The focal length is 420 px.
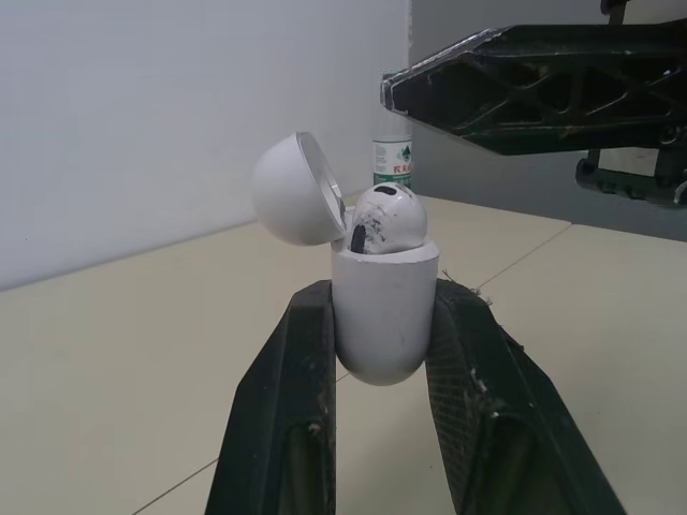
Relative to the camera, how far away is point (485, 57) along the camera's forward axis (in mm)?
83

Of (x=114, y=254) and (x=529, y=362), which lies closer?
(x=529, y=362)

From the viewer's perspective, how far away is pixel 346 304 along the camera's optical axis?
0.08 m

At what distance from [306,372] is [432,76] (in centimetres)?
6.4

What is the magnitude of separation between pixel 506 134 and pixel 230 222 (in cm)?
68.3

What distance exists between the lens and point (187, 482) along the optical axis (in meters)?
0.24

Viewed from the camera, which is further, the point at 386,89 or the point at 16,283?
the point at 16,283

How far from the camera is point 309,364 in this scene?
0.215 feet

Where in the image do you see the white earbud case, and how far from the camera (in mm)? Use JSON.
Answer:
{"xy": [384, 311], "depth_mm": 77}

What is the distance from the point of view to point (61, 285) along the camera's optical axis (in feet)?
1.69

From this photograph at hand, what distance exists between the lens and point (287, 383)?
0.06 meters

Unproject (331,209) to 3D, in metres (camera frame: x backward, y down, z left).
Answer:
(-0.075, -0.009, 0.002)

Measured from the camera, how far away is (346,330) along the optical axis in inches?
3.19

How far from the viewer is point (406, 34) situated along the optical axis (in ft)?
3.07

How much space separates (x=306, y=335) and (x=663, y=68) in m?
0.09

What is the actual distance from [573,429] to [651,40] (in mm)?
82

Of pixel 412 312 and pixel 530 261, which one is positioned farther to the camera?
pixel 530 261

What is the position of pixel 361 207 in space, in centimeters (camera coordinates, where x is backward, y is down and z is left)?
(-7.9, -0.9, -0.3)
